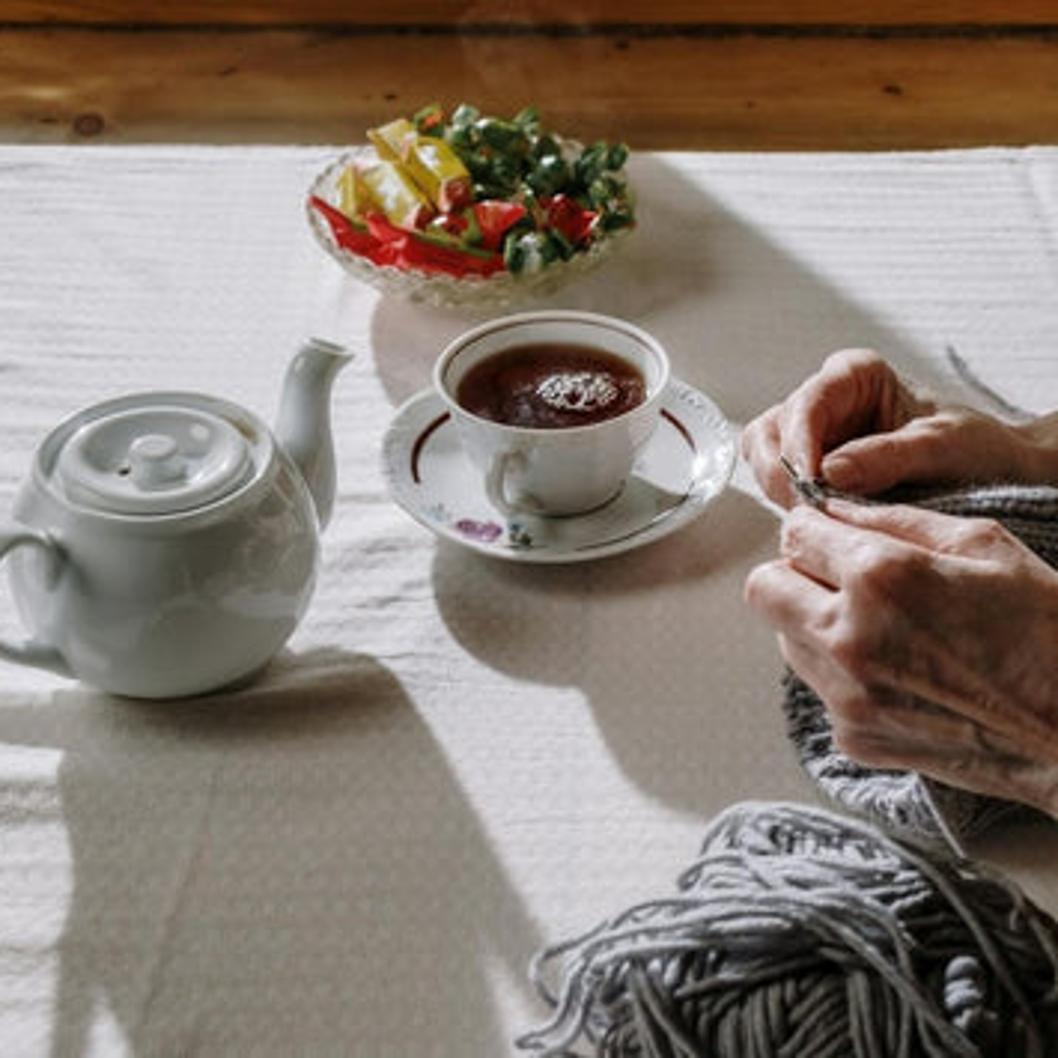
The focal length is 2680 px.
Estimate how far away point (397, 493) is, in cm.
117.6
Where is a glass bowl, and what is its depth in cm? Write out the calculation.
Pixel: (448, 284)
Opposite edges: (308, 225), (603, 263)
Size in the image = √((603 − 308)² + (263 − 225)²) = 297 px
Physical size ≈ 14.3 cm
Depth = focal length × physical size / size in the image = 2680 × 14.3 / 297 = 129.0 cm
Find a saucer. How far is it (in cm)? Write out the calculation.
Pixel: (570, 537)
Opposite edges: (391, 490), (731, 475)
Size in the image = √((731 − 391)² + (490 − 475)²) = 340 px
Physical size ≈ 15.1 cm
Depth = focal length × physical size / size in the image = 2680 × 15.1 / 340 = 119.0 cm
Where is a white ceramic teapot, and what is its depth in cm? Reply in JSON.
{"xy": [162, 537], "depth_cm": 102.8}
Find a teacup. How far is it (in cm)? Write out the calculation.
Pixel: (552, 406)
Opposite edges: (451, 415), (663, 394)
Size in the image = √((663 − 451)² + (415 − 394)²) = 213 px
Physical size ≈ 9.3 cm
Depth = focal length × physical size / size in the image = 2680 × 9.3 / 213 = 117.0 cm
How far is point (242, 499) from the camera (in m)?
1.04
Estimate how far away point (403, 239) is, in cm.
129.2
